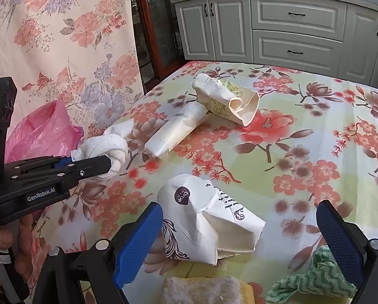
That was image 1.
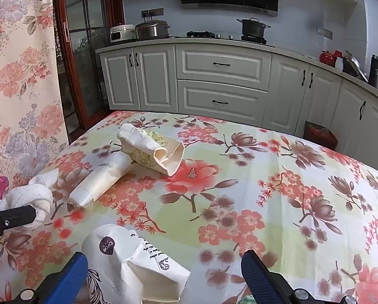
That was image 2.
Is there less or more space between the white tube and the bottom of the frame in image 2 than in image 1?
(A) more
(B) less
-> B
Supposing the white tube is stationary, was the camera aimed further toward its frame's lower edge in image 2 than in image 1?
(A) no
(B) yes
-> A
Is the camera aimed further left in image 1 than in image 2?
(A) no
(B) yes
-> B
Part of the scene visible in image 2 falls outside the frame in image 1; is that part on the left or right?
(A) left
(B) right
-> B
